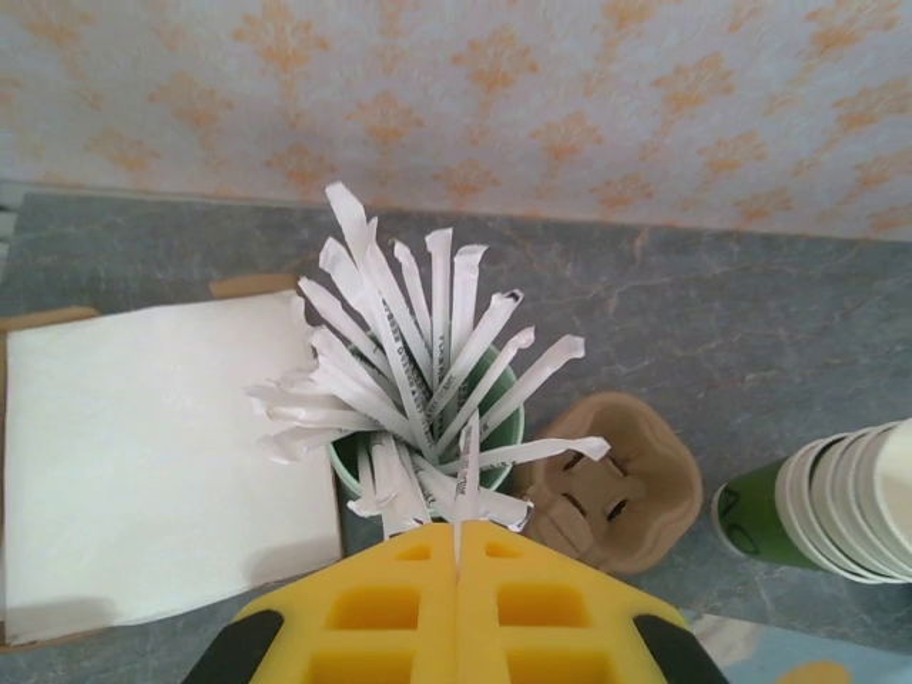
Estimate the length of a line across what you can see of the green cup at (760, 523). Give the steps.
Real span ≈ 6.2 cm
Endpoints: (746, 474), (771, 562)
Apparent span = √((771 − 746)² + (562 − 474)²) = 91 px
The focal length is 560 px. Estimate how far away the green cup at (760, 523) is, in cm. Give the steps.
Distance = focal length × real span ÷ apparent span = 560 × 6.2 ÷ 91 = 38.2 cm
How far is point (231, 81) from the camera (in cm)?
39.2
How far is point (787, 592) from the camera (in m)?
0.437
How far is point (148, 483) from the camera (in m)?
0.369
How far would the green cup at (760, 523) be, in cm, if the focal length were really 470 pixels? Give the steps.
Distance = focal length × real span ÷ apparent span = 470 × 6.2 ÷ 91 = 32.0 cm
